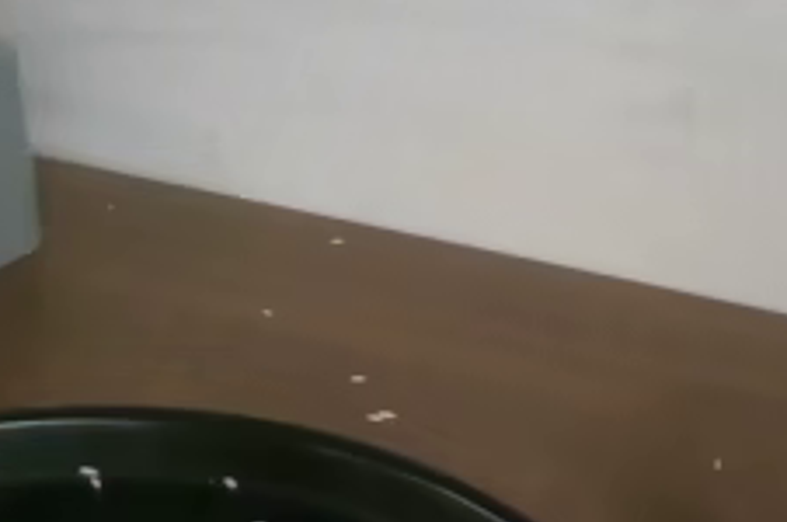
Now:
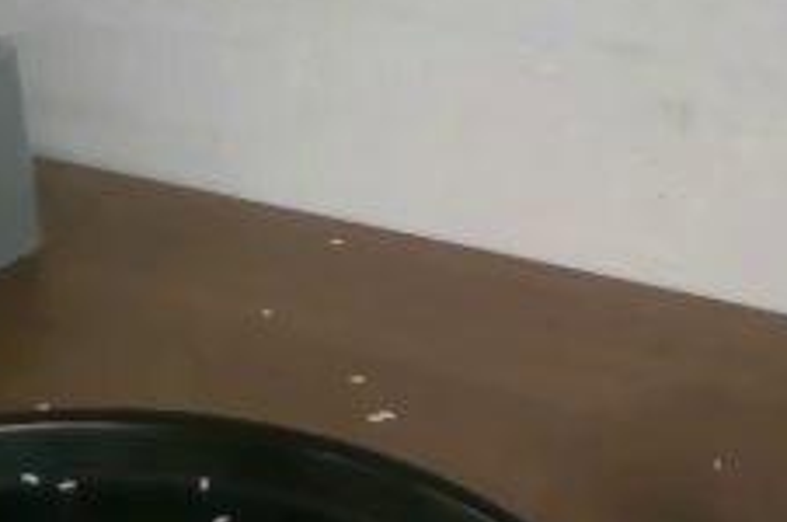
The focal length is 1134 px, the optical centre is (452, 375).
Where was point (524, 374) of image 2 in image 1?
[524, 373]
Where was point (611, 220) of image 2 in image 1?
[610, 220]
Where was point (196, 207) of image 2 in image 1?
[196, 205]
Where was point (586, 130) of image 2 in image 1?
[586, 129]
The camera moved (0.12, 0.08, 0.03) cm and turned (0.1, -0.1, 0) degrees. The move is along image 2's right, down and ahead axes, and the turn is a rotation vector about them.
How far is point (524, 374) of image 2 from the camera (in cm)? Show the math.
In image 1: (524, 373)
Lens distortion: small
With the camera's turn undone = (524, 373) rotated by (-0.1, 0.1, 0) degrees = (526, 375)
Disparity in x = 526 - 524 = 2 px, too small to triangulate
Depth by eye ≈ 52.5 cm
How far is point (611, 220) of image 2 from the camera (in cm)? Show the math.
In image 1: (610, 220)
Lens distortion: small
With the camera's turn undone = (610, 220) rotated by (-0.1, 0.1, 0) degrees = (612, 222)
Disparity in y = 222 - 220 = 2 px, too small to triangulate
Depth by eye ≈ 62.1 cm
